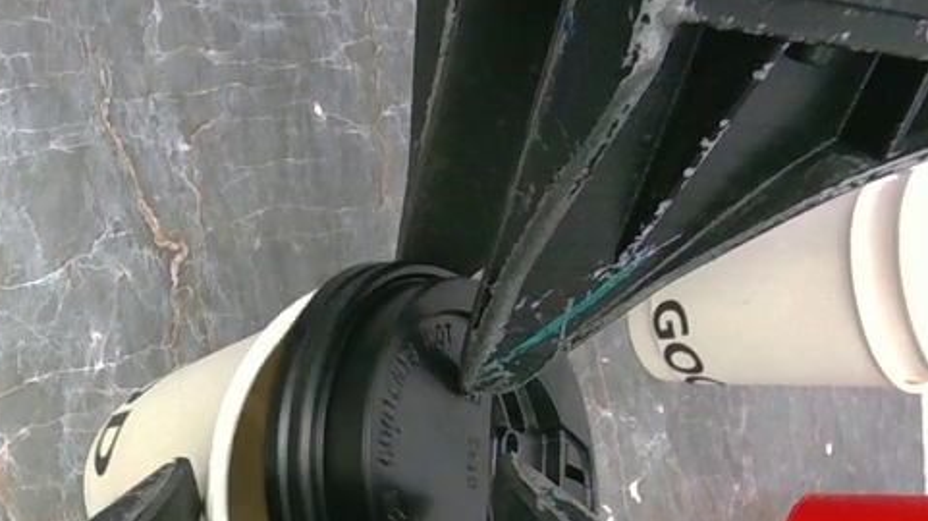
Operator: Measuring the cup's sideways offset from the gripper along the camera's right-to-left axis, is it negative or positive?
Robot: Negative.
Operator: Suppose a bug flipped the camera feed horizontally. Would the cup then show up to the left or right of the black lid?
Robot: Left.
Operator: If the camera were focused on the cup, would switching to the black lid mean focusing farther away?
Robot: No.
